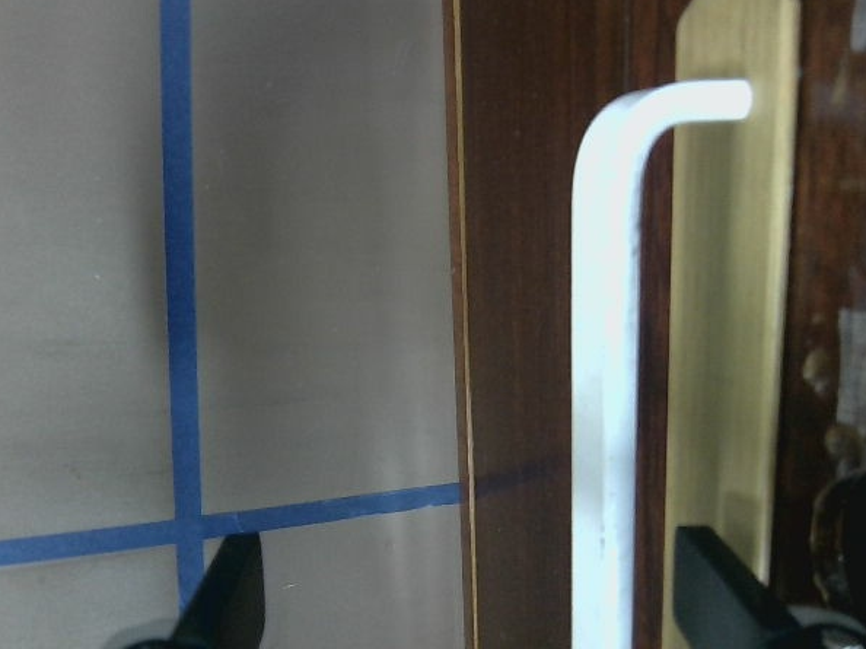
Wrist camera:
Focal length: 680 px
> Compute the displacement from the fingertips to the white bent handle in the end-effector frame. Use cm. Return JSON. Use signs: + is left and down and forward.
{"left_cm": -3, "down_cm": -9, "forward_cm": -3}
